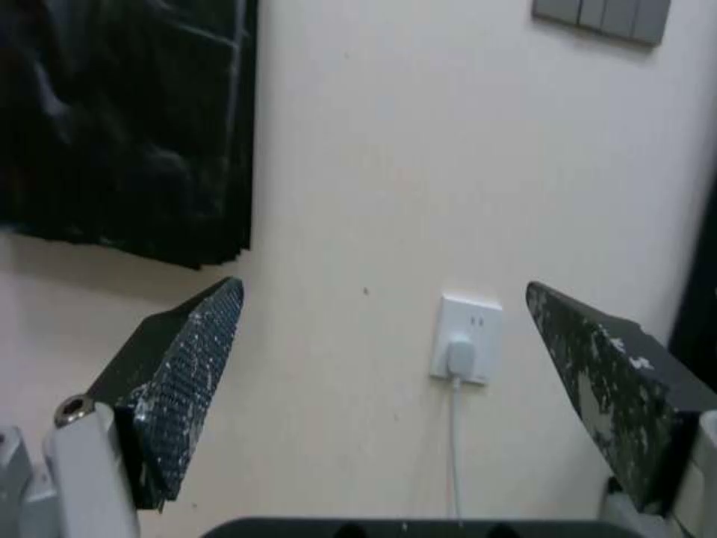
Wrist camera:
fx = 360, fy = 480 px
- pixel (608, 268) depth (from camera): 48.7 cm
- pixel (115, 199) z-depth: 36.3 cm
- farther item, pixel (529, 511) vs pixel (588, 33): pixel (529, 511)
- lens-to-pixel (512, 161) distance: 44.6 cm
